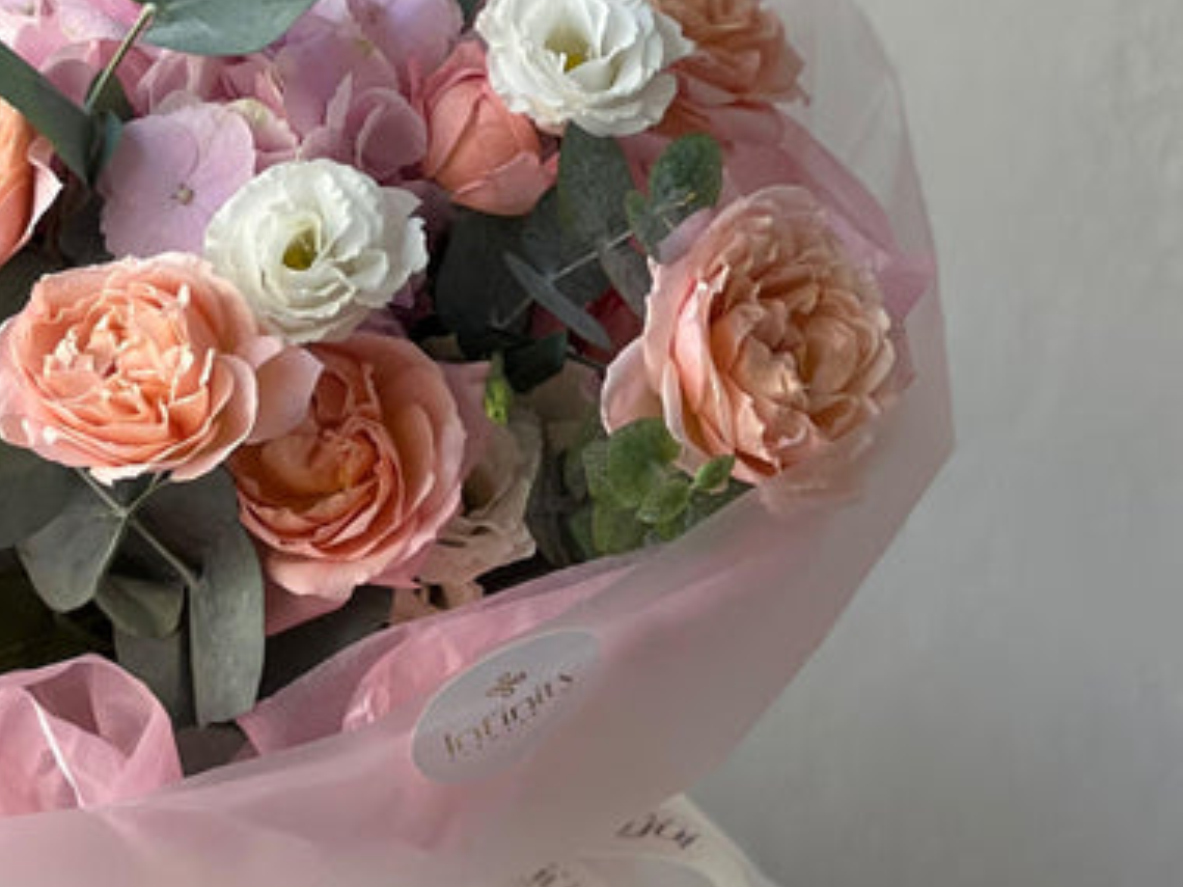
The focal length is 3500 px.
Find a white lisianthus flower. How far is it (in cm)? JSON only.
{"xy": [315, 247], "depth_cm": 80.7}
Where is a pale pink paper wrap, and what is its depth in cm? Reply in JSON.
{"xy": [104, 745], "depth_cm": 85.4}
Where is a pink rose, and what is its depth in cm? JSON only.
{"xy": [141, 371], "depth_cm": 79.1}
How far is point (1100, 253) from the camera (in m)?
1.325
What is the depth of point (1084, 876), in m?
1.385
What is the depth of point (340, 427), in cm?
83.0
